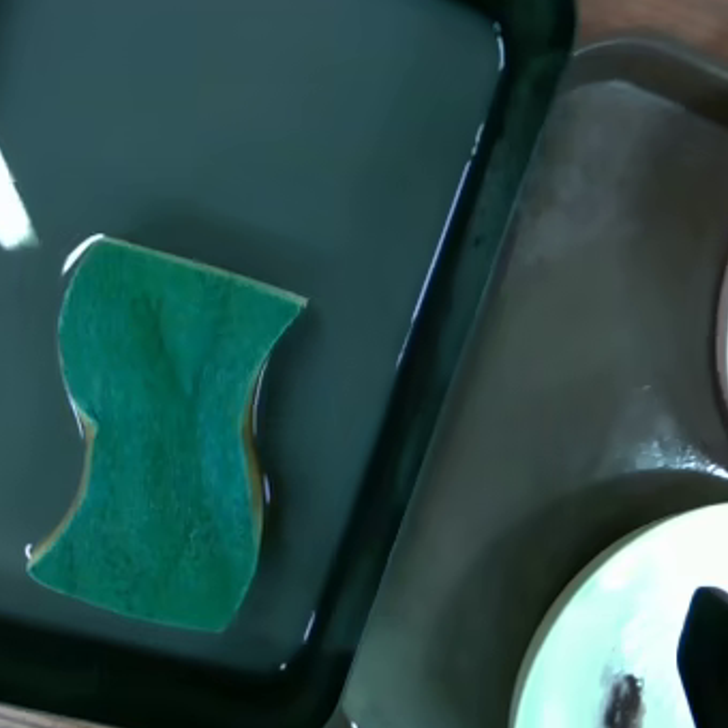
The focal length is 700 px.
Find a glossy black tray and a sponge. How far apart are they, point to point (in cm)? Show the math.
Glossy black tray: at (388, 455), depth ≈ 24.6 cm
Sponge: at (163, 431), depth ≈ 21.6 cm
Difference in the image plane ≈ 7.3 cm
Depth difference = 24.6 - 21.6 = 3.0 cm
Total distance = sqrt(difference in the image plane^2 + depth difference^2) = sqrt(7.3^2 + 3.0^2) = 7.9 cm
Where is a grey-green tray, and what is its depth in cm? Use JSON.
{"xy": [589, 315], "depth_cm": 26.2}
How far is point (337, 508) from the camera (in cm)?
25.7
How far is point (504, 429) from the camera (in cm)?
26.4
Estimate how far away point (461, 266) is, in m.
0.232
